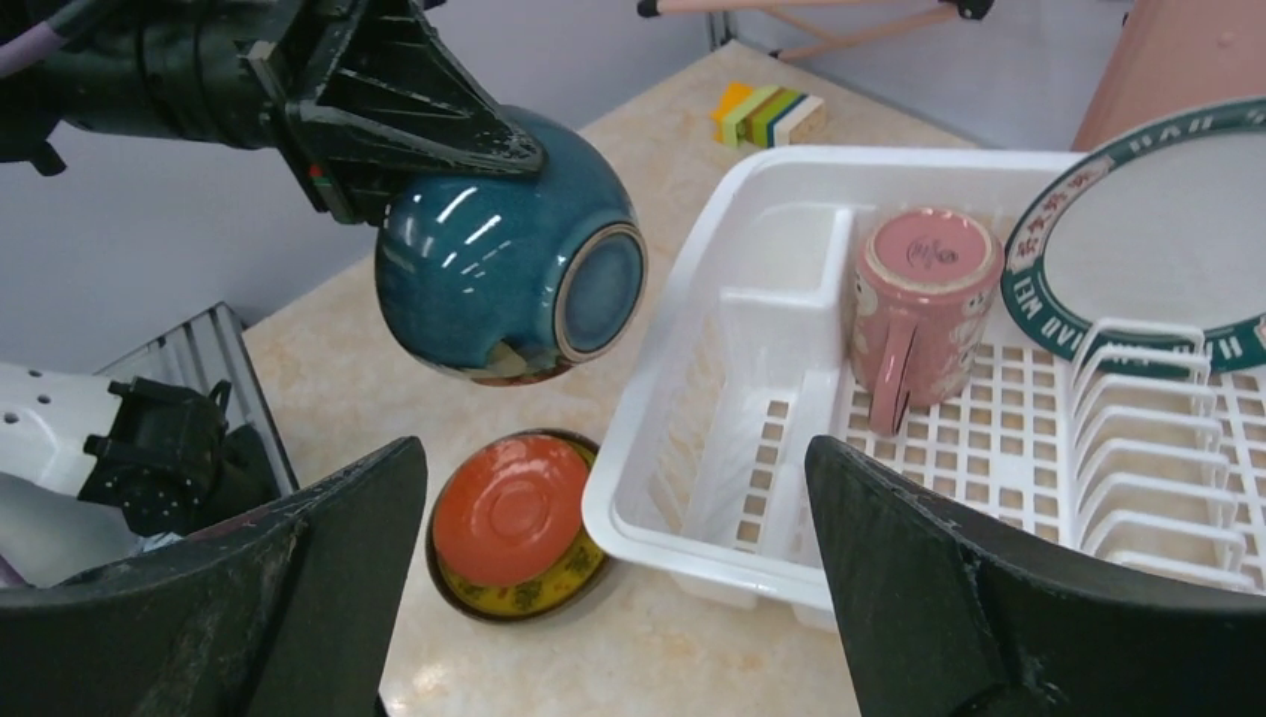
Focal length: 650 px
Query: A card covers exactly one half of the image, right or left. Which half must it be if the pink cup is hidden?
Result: right
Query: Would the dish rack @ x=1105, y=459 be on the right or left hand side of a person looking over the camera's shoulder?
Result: right
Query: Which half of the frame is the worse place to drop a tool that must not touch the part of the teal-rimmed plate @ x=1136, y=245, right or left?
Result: right
